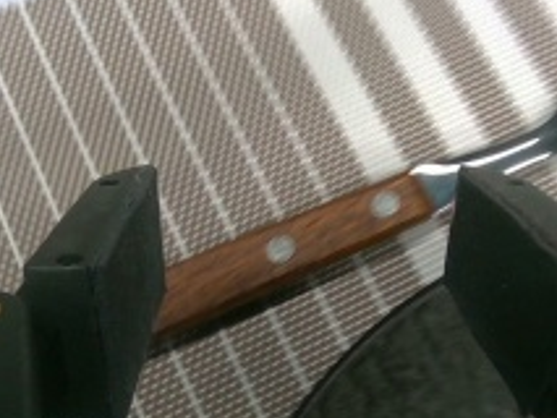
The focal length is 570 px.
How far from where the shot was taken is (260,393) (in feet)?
0.614

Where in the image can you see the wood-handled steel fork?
(445, 178)

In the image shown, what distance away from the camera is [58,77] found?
0.222 m

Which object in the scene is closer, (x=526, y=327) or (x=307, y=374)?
(x=526, y=327)

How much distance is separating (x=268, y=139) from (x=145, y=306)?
0.402 ft

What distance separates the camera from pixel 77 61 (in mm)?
224

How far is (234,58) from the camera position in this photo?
0.734 ft

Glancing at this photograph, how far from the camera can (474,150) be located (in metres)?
0.208

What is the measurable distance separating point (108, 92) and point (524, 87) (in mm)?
157

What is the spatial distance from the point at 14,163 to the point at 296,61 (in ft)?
0.370

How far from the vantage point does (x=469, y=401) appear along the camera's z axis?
17.4cm

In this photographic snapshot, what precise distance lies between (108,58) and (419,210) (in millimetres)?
132

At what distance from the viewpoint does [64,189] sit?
0.208 meters

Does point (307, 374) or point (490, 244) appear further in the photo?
point (307, 374)

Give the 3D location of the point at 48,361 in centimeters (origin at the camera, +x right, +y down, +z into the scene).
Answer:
(-3.2, 2.2, 7.8)

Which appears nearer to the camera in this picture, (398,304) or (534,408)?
(534,408)

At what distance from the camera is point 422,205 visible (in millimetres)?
197

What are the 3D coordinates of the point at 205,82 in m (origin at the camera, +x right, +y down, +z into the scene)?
(-0.028, -0.048, 0.220)
